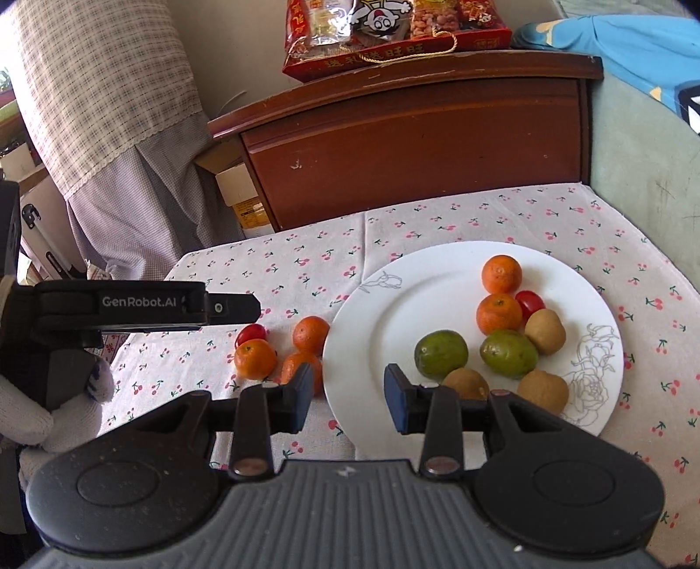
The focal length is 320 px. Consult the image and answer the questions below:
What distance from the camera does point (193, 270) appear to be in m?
0.406

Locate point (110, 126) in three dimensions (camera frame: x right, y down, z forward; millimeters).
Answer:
(-414, -296, 407)

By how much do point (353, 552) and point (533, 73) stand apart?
397mm

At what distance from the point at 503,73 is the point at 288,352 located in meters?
0.347

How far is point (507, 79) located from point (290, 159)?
0.279 m

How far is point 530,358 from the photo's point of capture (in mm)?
160

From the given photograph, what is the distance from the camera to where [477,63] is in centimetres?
25.4

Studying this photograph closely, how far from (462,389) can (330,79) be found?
32.0 cm

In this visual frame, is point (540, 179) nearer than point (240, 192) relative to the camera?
Yes

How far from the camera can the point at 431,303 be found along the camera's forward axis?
239 mm

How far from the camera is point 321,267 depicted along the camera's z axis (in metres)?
0.326

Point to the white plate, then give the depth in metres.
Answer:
[460,272], 0.252 metres

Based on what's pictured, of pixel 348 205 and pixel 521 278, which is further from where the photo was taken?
pixel 348 205

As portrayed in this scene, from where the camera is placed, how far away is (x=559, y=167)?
320mm

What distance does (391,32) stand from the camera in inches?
15.45

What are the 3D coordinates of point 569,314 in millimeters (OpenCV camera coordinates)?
(156, 14, 187)

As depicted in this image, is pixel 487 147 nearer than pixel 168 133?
Yes

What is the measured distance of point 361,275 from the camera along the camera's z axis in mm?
290
